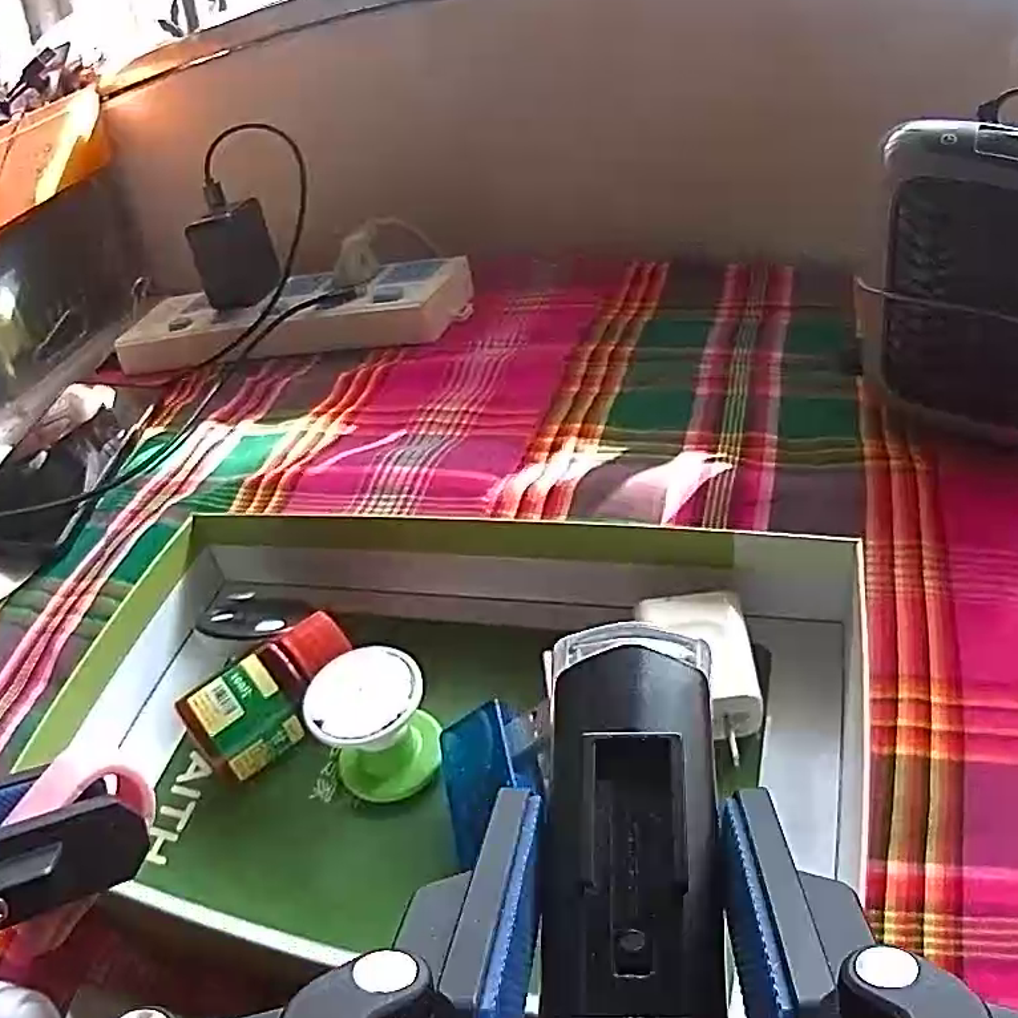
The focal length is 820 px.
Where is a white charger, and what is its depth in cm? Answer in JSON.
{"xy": [735, 691], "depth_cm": 21.7}
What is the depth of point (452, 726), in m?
0.221
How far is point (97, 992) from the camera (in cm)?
17.7
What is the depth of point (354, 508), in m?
0.332
